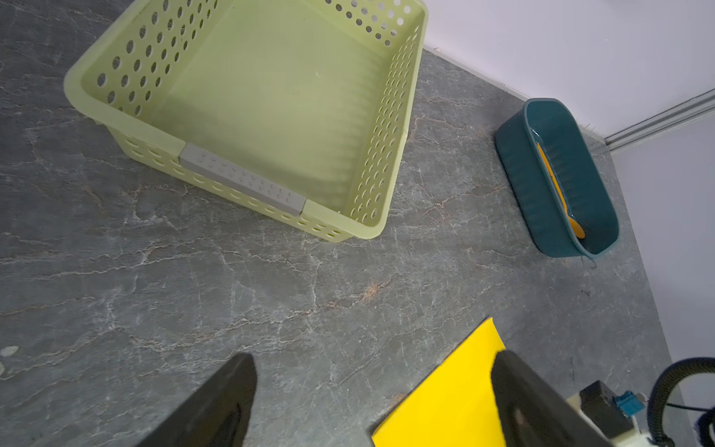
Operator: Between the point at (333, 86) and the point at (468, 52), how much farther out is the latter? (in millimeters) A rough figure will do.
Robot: 154
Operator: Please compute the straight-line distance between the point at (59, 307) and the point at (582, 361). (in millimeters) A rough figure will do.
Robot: 603
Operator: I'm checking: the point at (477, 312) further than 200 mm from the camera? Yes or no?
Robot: yes
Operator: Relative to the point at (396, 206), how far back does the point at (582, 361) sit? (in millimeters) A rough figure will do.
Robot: 81
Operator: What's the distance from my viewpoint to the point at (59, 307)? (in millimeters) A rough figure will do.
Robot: 198
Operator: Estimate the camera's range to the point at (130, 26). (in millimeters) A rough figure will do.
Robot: 180
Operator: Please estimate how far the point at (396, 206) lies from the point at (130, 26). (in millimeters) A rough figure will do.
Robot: 269
